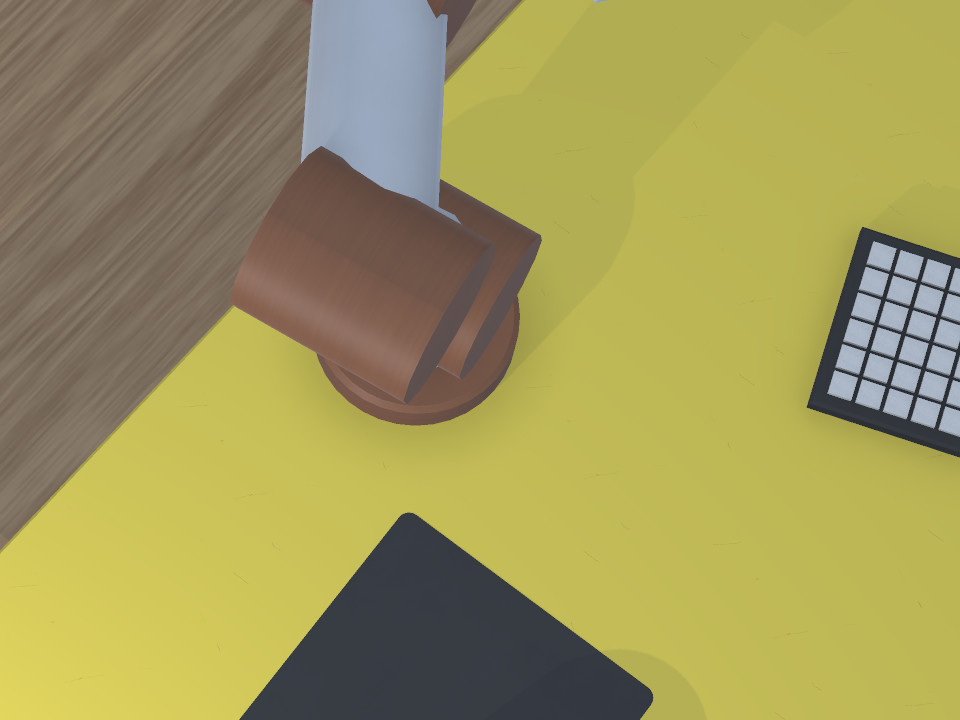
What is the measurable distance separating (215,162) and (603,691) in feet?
3.453

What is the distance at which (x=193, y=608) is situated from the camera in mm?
1986

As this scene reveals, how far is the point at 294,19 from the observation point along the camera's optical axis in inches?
116.32

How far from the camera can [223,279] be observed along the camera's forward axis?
9.422 feet

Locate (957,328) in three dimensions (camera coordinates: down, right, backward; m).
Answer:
(-0.021, 0.315, -2.057)

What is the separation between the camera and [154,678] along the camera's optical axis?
1.971 m

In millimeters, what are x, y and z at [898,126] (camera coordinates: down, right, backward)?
(-158, 284, -2117)

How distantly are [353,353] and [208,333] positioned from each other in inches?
14.19

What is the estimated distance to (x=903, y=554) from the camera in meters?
2.026

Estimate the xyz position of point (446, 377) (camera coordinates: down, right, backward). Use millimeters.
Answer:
(11, -22, -2006)

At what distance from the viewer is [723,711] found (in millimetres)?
1987

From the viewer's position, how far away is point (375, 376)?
67.19 inches

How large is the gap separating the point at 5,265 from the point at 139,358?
0.153m

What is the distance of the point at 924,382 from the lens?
80.49 inches

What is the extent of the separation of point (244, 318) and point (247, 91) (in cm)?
91.3

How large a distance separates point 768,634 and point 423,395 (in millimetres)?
270

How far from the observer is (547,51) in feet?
6.947

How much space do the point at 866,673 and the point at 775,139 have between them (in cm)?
36.9
